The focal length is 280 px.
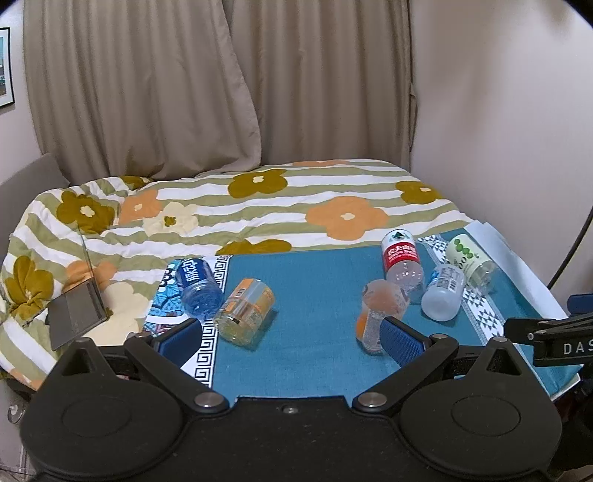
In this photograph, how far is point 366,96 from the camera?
131.8 cm

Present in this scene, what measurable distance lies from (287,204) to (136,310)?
651 mm

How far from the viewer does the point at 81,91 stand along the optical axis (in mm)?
960

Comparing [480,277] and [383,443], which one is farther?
[480,277]

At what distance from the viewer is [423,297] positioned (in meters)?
0.37

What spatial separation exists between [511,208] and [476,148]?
12.01 inches

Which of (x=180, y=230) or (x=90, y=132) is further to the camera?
(x=90, y=132)

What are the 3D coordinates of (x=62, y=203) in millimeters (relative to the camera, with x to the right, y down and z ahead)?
(-1010, -235, 889)

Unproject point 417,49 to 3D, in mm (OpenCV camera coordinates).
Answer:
(669, -1097, 1039)

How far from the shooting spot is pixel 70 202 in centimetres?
93.1

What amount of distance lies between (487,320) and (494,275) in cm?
12.6

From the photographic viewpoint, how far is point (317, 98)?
1295mm

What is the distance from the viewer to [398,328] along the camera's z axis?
0.397 feet

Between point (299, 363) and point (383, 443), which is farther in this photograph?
point (299, 363)

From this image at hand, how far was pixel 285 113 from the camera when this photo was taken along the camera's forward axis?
1.34 m

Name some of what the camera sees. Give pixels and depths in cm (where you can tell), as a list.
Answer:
- wall (519, 130)
- striped floral quilt (259, 200): 107.4 cm
- red-labelled cup (402, 256): 40.3 cm
- white cup (443, 293): 34.2 cm
- grey open laptop (78, 312): 64.2 cm
- pale green cup (471, 260): 39.5 cm

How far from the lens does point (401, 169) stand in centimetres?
131.6

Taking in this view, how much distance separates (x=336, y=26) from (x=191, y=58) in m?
0.76
